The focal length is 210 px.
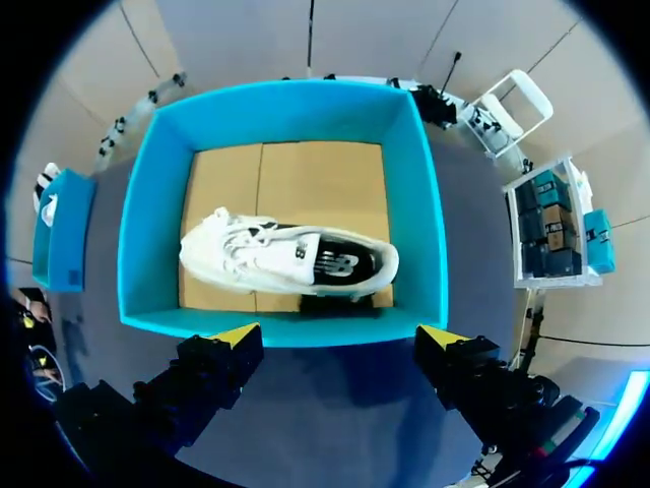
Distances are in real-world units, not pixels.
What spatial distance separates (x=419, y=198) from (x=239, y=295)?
11.10 inches

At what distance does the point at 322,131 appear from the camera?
1.027 ft

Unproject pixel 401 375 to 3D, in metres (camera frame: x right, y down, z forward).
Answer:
(0.106, 0.214, 0.309)

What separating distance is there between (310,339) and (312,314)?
0.356 ft

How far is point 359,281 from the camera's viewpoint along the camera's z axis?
10.47 inches

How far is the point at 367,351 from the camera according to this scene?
1.014ft

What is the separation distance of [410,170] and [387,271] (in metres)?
0.138

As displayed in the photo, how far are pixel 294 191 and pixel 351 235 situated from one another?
0.143 metres

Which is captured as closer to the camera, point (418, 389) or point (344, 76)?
point (418, 389)

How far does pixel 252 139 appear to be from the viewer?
0.312 metres

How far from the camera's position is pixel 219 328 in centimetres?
17.4

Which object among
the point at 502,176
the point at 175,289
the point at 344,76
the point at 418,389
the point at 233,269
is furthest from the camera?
the point at 502,176

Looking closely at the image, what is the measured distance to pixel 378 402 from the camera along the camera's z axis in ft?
0.977

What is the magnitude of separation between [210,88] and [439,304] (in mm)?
1753

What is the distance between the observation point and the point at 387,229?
0.332 m

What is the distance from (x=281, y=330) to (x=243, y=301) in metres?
0.132

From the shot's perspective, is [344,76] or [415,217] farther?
[344,76]

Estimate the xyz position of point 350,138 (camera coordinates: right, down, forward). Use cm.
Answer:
(2.0, -19.3, 33.6)

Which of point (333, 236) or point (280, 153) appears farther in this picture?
point (280, 153)

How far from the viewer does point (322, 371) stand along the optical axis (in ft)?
0.973

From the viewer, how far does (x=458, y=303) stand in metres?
0.339

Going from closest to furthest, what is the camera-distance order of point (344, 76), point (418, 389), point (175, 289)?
point (175, 289), point (418, 389), point (344, 76)

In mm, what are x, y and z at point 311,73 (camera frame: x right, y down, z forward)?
(-198, -1236, 1116)
